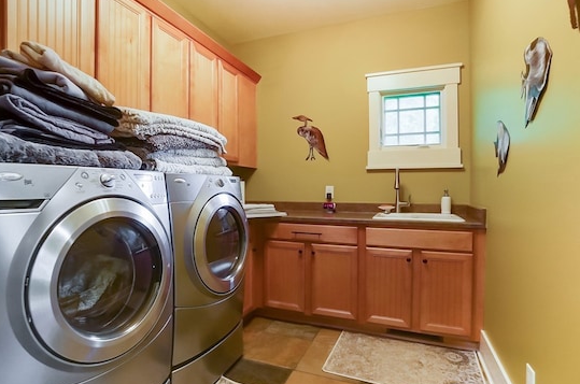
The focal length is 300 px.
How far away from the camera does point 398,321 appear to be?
2070 millimetres

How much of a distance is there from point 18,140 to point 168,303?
0.78 metres

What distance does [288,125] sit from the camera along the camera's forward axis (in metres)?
2.95

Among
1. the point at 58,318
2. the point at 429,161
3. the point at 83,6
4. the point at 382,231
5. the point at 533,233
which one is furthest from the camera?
the point at 429,161

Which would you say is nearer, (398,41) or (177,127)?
(177,127)

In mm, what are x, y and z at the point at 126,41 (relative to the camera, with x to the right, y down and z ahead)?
(-936, -859, 1690)

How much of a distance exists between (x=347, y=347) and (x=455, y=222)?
3.48 ft

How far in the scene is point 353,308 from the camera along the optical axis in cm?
217

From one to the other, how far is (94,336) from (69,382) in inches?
5.1

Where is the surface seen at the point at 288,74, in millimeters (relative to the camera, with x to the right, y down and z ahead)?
(-19, -1125, 2944)

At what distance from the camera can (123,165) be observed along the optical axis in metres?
1.11

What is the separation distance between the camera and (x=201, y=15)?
2596mm

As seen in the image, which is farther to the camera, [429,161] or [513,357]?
[429,161]

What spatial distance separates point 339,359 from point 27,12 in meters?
2.35

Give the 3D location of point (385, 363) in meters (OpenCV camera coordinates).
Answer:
(0.56, 1.00, 1.82)

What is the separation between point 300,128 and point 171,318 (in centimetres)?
209

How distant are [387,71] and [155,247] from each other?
237 cm

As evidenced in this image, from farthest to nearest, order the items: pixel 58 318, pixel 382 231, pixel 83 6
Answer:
pixel 382 231 > pixel 83 6 > pixel 58 318

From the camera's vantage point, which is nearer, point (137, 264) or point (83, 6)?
point (137, 264)

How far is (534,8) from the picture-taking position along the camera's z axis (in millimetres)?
1237

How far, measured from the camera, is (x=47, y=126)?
3.11 ft

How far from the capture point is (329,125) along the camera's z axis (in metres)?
2.83

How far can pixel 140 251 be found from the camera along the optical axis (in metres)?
1.12
